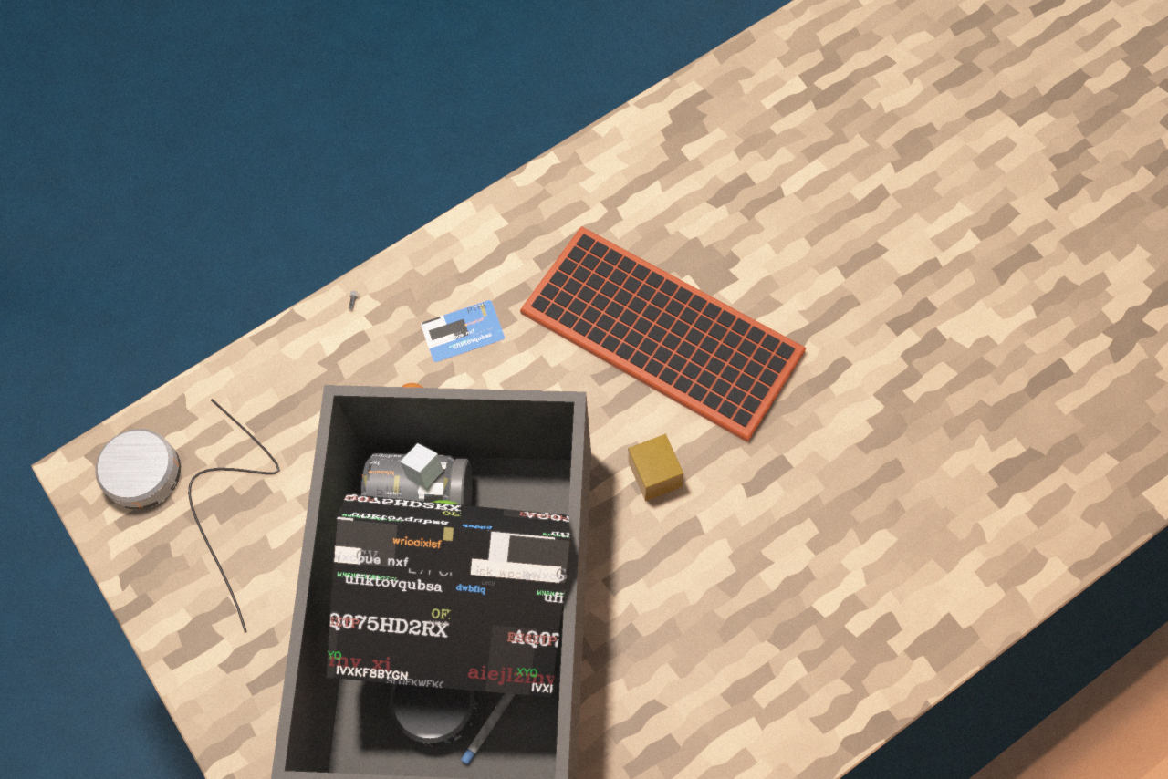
**Question:** How far off is the box at <447, 595> from whoever took this picture? Reply in plain English.
**Answer:** The picture puts the box at <447, 595> at a depth of 1.16 meters.

**Question:** does the camera sit more than 0.6 meters from the point at <489, 379>
**Answer:** yep

**Question:** Relative to the camera, is the point at <743, 332> farther off than the point at <540, 648>?
**Answer:** yep

**Question:** Farther one, the point at <366, 67> or the cube at <422, 465>? Reply in plain English.
**Answer:** In terms of distance to the camera, between the point at <366, 67> and the cube at <422, 465> the larger belongs to the point at <366, 67>.

